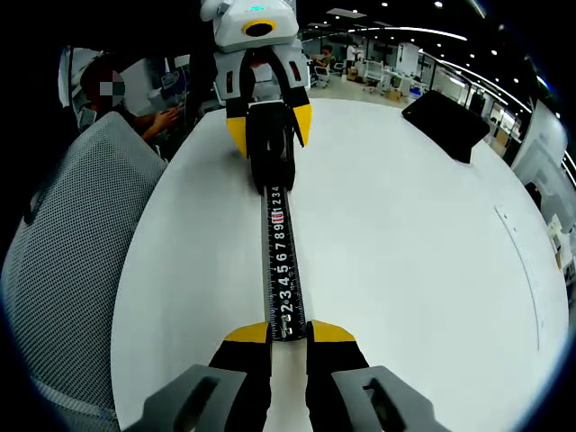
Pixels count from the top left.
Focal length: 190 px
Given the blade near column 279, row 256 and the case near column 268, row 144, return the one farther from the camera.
case
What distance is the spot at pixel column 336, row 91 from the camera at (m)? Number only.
2.903
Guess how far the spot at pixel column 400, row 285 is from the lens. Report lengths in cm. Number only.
13.7
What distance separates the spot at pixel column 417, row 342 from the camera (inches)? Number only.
4.1
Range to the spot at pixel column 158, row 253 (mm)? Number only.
165
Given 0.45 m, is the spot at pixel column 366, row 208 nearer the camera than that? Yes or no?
Yes.
